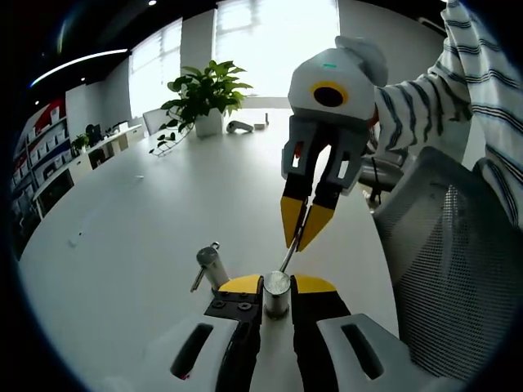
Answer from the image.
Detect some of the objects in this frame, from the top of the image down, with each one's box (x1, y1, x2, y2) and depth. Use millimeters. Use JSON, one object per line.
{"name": "green potted plant", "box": [160, 60, 253, 137], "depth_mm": 577}
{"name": "white plant pot", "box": [194, 109, 224, 138], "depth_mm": 681}
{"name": "gray mesh chair", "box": [143, 109, 172, 136], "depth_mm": 1148}

